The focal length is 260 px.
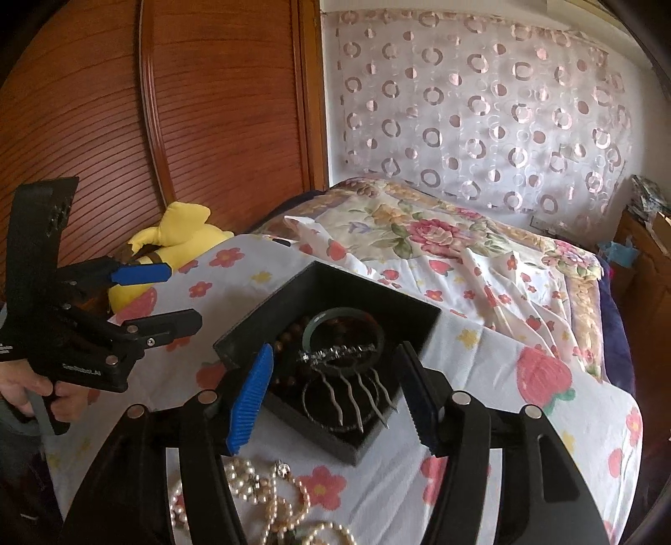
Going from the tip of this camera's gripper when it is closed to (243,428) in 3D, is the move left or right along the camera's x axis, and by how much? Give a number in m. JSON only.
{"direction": "left", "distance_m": 0.031}

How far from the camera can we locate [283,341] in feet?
0.763

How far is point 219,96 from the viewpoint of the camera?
25.97 inches

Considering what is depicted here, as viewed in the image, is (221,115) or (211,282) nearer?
(211,282)

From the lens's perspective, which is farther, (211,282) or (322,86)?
(322,86)

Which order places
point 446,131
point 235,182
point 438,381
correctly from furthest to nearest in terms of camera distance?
1. point 446,131
2. point 235,182
3. point 438,381

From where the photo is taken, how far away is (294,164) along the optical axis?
1.113 meters

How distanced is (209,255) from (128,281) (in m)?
0.212

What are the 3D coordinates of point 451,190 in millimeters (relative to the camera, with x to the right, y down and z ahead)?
(871, -682, 1691)

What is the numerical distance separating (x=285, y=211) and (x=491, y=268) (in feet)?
2.743

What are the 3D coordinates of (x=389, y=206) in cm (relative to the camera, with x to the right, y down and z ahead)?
(23.6, -32.5, 106.0)

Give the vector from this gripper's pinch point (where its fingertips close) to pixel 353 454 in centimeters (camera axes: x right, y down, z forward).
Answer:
(1.0, 5.8, -0.9)

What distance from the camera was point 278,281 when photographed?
319 mm

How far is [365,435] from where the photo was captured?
12.1cm

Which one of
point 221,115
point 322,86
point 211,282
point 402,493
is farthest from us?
point 322,86

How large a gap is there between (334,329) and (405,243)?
2.286ft

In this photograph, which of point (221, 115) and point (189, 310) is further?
point (221, 115)

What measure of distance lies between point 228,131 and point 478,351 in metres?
0.971

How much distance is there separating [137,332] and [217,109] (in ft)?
2.940

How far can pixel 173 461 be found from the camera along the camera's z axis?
14.3cm

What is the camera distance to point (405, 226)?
3.147ft

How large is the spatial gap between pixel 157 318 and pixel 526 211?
6.669 ft

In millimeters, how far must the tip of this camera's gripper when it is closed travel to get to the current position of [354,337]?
106

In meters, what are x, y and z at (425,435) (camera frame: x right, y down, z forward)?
(0.030, 0.050, 0.071)

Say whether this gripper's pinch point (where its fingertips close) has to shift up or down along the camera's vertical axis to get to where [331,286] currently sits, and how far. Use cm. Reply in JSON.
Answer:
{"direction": "up", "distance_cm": 3.2}

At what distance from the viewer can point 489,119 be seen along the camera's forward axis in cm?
122.5

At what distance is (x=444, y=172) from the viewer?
64.88 inches
